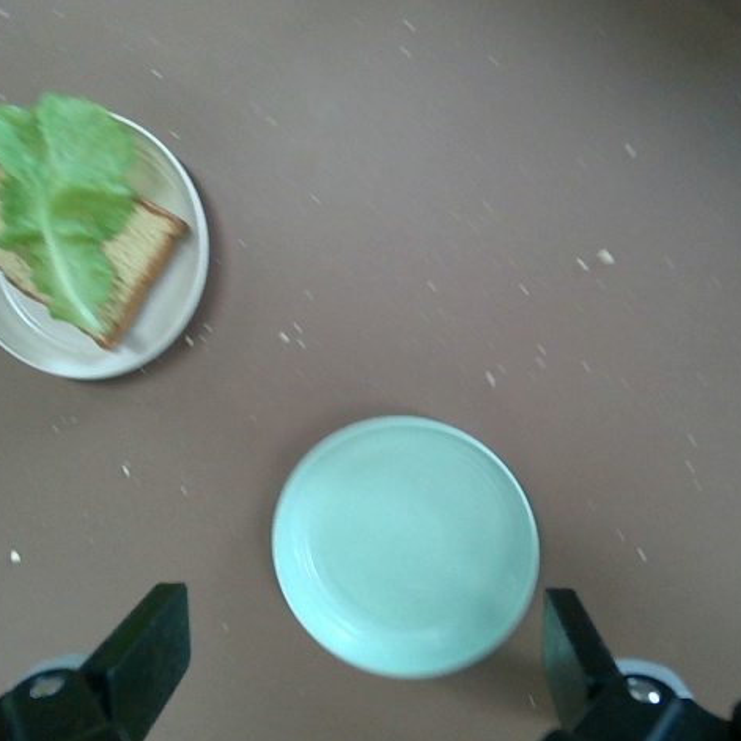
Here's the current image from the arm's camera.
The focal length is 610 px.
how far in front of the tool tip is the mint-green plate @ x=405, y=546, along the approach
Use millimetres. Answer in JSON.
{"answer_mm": 299}
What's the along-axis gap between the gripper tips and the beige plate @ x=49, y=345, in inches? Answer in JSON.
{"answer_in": 12.3}
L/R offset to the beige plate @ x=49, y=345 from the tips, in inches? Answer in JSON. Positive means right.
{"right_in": -10.4}
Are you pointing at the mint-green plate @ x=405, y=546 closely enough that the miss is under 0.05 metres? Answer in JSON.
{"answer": false}
